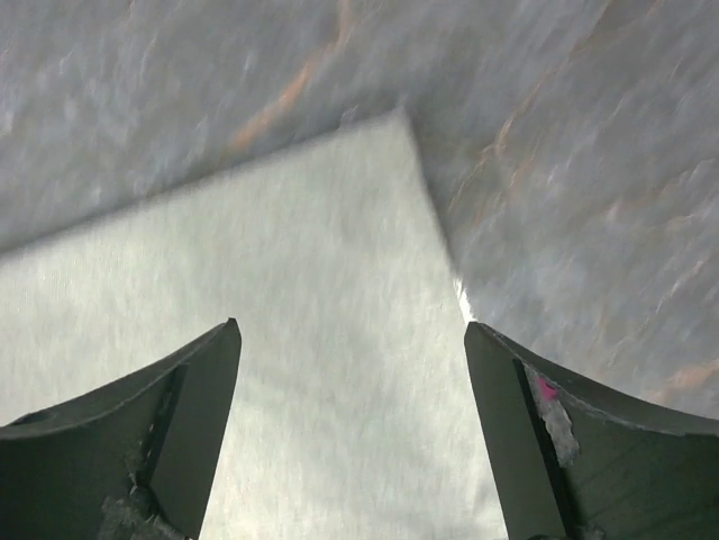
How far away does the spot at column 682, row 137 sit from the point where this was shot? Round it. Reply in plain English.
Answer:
Estimated at 21 cm.
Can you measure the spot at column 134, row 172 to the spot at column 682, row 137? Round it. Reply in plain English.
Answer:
About 28 cm, straight-line.
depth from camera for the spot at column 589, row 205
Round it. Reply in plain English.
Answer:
Close to 22 cm.
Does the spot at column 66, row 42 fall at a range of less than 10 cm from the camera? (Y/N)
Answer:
N
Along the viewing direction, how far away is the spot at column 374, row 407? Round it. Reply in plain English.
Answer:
Maybe 25 cm.
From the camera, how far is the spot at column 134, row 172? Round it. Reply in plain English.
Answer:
Roughly 24 cm.
